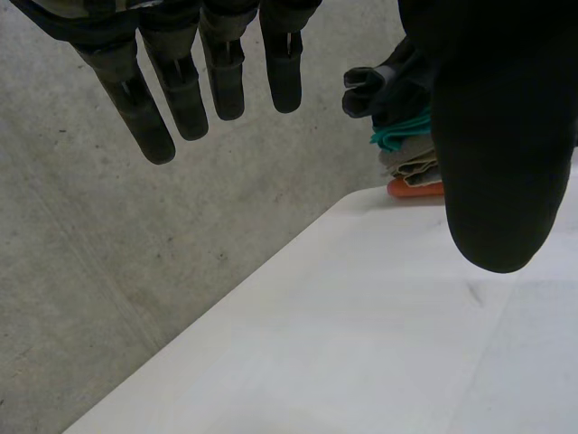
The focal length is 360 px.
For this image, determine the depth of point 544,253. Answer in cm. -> Around 41.1 centimeters
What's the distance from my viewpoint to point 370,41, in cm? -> Around 116.9 centimeters
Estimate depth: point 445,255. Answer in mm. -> Around 505 millimeters
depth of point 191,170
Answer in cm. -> Around 74.5 centimeters
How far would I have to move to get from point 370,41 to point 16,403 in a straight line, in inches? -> Around 50.3 inches
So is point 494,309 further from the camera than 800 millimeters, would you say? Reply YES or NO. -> NO
